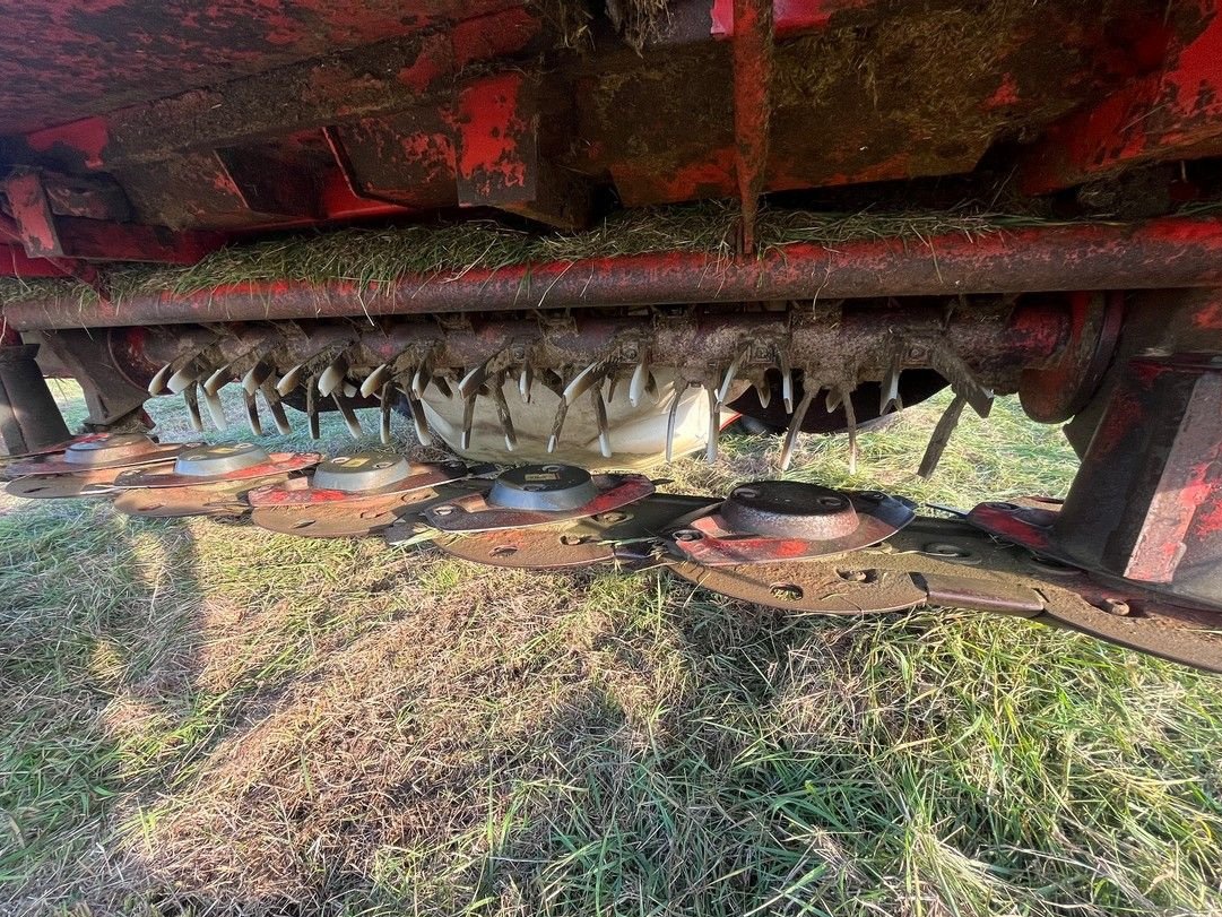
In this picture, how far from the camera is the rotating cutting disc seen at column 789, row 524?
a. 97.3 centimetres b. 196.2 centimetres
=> a. 97.3 centimetres
